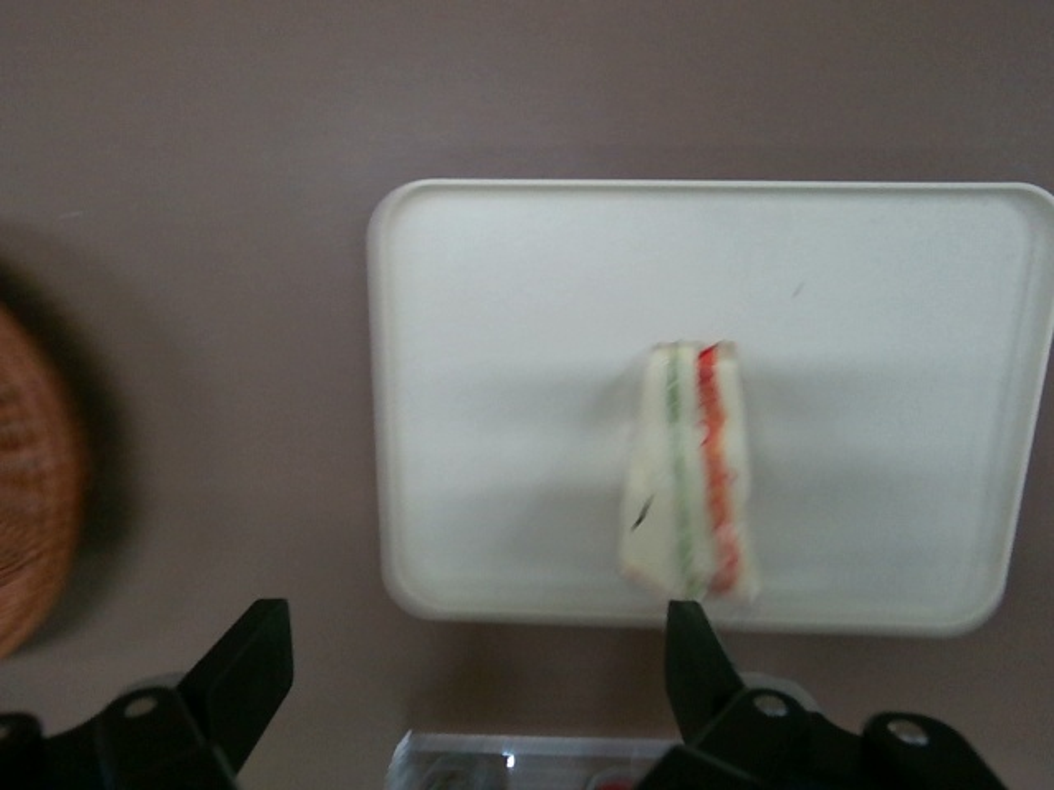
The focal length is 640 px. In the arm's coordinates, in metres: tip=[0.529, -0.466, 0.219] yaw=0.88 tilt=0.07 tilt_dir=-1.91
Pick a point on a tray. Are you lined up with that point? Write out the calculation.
Tray: at (494, 329)
Going straight down, the gripper lands at: (532, 422)
Offset right in the picture ≈ -0.021 m
Offset up in the picture ≈ 0.054 m
Picture right, in the arm's axes = (cos(yaw), sin(yaw)) = (cos(0.88), sin(0.88)) = (0.637, 0.771)
Picture up, in the arm's axes = (-sin(yaw), cos(yaw)) = (-0.771, 0.637)
Move = offset right × picture right + offset up × picture up = -0.021 × (0.637, 0.771) + 0.054 × (-0.771, 0.637) = (-0.055, 0.018) m
New position = tip + move = (0.529, -0.466) + (-0.055, 0.018) = (0.474, -0.448) m
Distance to move = √((-0.055)² + 0.018²) = 0.058 m
Lined up (within 0.02 m)? 0.058 ≥ 0.02, so no
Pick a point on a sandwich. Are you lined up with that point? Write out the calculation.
Sandwich: at (692, 473)
Going straight down, the gripper lands at: (532, 422)
Offset right in the picture ≈ 0.095 m
Offset up in the picture ≈ -0.030 m
Picture right, in the arm's axes = (cos(yaw), sin(yaw)) = (cos(0.88), sin(0.88)) = (0.637, 0.771)
Picture up, in the arm's axes = (-sin(yaw), cos(yaw)) = (-0.771, 0.637)
Move = offset right × picture right + offset up × picture up = 0.095 × (0.637, 0.771) + (-0.030) × (-0.771, 0.637) = (0.084, 0.054) m
New position = tip + move = (0.529, -0.466) + (0.084, 0.054) = (0.613, -0.412) m
Distance to move = √(0.084² + 0.054²) = 0.100 m
Lined up (within 0.02 m)? 0.100 ≥ 0.02, so no
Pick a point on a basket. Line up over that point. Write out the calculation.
Basket: at (33, 478)
Going straight down, the gripper lands at: (532, 422)
Offset right in the picture ≈ -0.281 m
Offset up in the picture ≈ -0.026 m
Picture right, in the arm's axes = (cos(yaw), sin(yaw)) = (cos(0.88), sin(0.88)) = (0.637, 0.771)
Picture up, in the arm's axes = (-sin(yaw), cos(yaw)) = (-0.771, 0.637)
Move = offset right × picture right + offset up × picture up = -0.281 × (0.637, 0.771) + (-0.026) × (-0.771, 0.637) = (-0.159, -0.233) m
New position = tip + move = (0.529, -0.466) + (-0.159, -0.233) = (0.370, -0.699) m
Distance to move = √((-0.159)² + (-0.233)²) = 0.282 m
Already lined up (within 0.02 m)? 0.282 ≥ 0.02, so no
